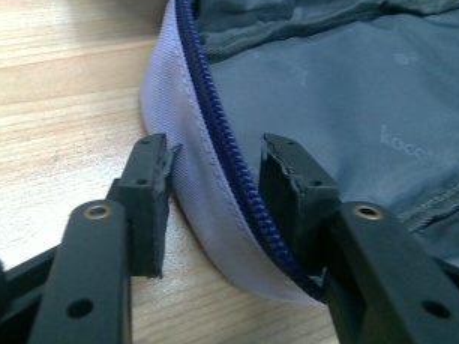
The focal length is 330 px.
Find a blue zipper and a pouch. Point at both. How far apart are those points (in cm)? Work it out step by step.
Blue zipper: at (243, 185), depth ~ 7.1 cm
Pouch: at (362, 71), depth ~ 14.3 cm
Offset across the image ~ 7.9 cm
Depth offset = 14.3 - 7.1 = 7.2 cm
Straight-line distance = sqrt(offset across the image**2 + depth offset**2) = sqrt(7.9**2 + 7.2**2) = 10.7 cm
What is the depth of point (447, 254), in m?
0.105
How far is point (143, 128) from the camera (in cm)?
11.9
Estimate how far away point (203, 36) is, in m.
0.130
